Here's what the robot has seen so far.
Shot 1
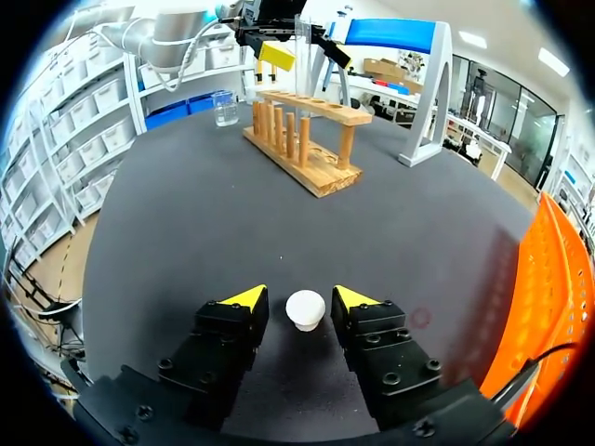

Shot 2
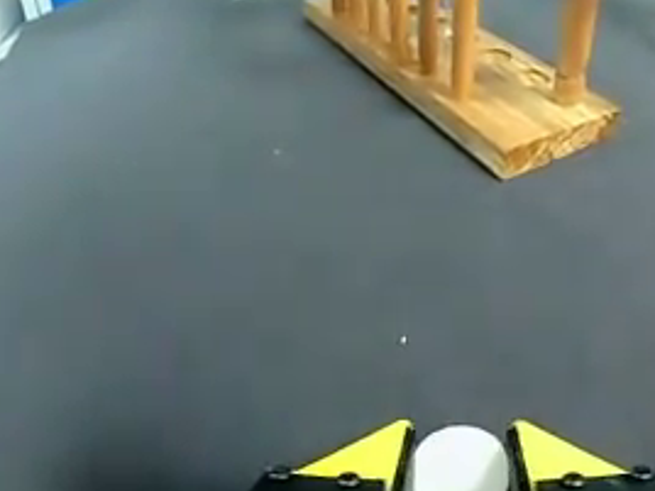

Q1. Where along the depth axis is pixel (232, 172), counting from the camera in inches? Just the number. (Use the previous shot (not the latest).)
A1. 9.9

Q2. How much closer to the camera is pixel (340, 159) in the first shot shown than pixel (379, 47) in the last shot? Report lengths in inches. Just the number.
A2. 2.1

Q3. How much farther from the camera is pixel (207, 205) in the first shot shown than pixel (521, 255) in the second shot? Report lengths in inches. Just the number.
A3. 1.4

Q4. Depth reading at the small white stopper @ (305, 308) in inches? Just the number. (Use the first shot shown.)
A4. 3.9

